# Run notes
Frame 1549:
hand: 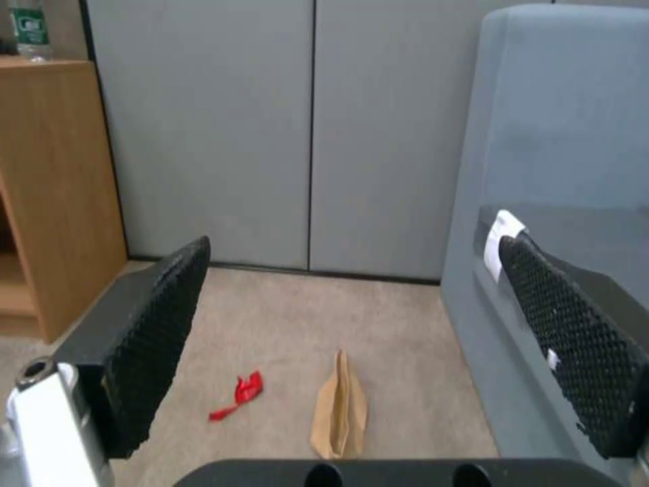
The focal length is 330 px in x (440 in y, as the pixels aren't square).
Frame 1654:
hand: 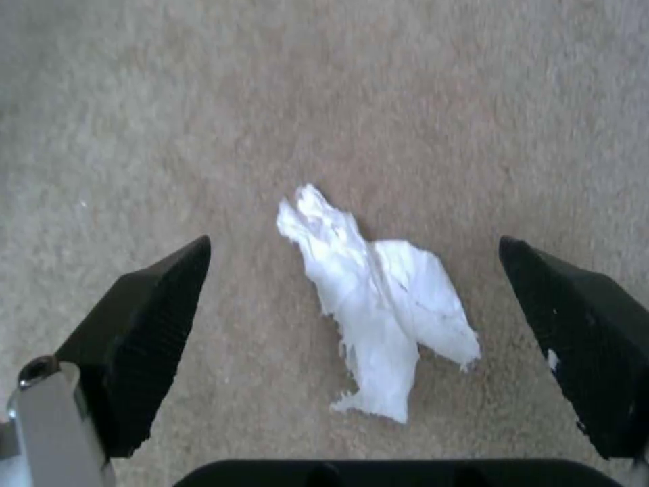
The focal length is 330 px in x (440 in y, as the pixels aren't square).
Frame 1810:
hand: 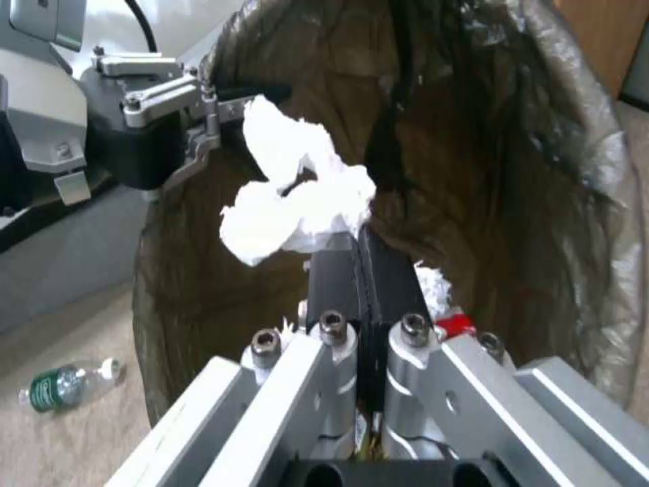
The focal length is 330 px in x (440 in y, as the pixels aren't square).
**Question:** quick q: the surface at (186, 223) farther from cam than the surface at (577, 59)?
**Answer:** Yes

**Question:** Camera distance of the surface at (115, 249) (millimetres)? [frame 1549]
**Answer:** 908

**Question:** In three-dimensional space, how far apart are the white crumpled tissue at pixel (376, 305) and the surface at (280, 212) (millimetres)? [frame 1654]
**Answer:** 66

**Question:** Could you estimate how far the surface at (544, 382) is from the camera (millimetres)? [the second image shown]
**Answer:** 158

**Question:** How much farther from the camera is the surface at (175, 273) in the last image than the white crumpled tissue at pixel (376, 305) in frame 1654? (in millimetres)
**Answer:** 60

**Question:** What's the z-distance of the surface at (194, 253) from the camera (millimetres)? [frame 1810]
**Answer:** 237

